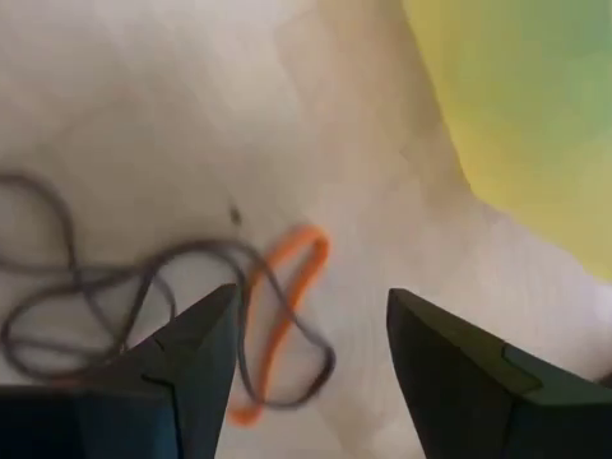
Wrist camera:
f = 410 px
| measured distance the yellow basket at 532,140 to pixel 209,106 | 3.4 in |
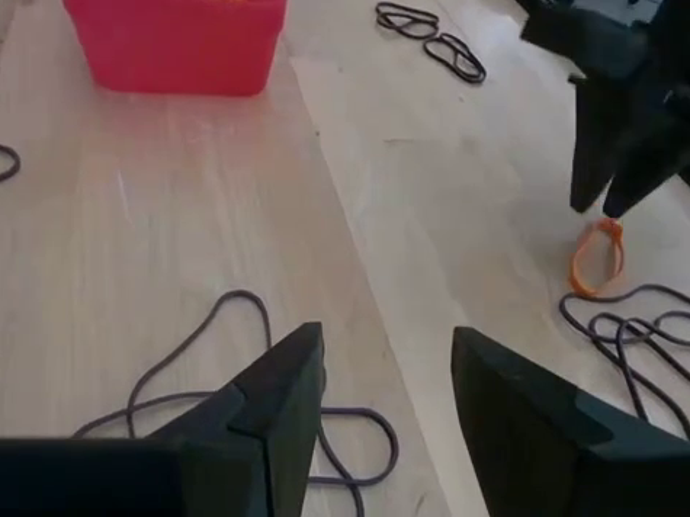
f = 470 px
| measured distance pixel 21,251 to pixel 15,173 | 2.0 in |
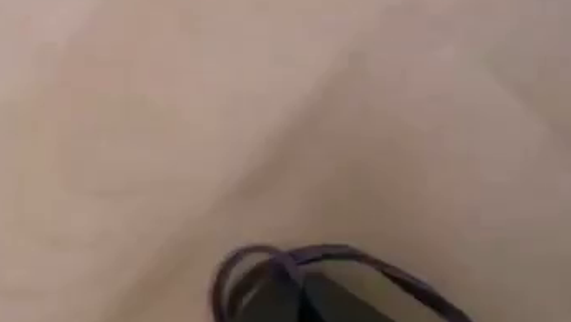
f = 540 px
| measured distance pixel 292,75 to pixel 45,35 | 2.1 in |
